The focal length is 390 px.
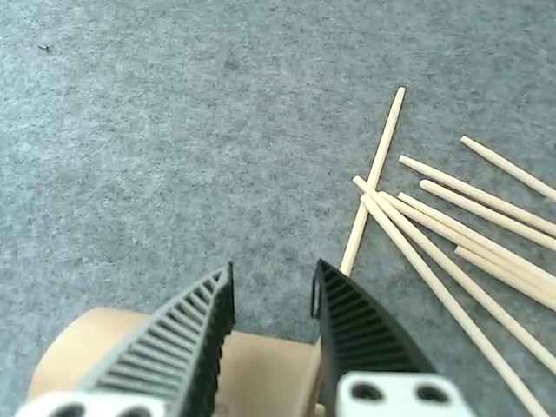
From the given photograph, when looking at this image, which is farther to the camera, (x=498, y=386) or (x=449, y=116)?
(x=449, y=116)

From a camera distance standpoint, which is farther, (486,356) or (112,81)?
(112,81)

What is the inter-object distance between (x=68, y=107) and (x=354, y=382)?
0.24m

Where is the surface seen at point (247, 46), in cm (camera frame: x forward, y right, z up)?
(27.5, -2.1, 11.4)

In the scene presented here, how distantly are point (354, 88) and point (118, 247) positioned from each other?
6.86 inches

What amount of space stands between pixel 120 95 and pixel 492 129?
0.23 m

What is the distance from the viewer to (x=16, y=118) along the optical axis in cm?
24.0

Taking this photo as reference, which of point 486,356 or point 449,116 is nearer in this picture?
point 486,356

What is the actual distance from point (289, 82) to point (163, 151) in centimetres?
9.4

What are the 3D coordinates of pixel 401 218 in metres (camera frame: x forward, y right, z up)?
(0.208, 0.066, -0.005)

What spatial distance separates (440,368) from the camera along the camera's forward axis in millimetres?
179

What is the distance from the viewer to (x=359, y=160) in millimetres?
231

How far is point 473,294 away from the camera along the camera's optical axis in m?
0.19

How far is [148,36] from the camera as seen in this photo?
278 millimetres

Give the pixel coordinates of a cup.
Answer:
(73, 347)

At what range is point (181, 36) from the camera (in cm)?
27.9

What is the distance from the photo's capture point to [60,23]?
28.3cm

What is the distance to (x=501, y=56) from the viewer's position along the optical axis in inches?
10.85
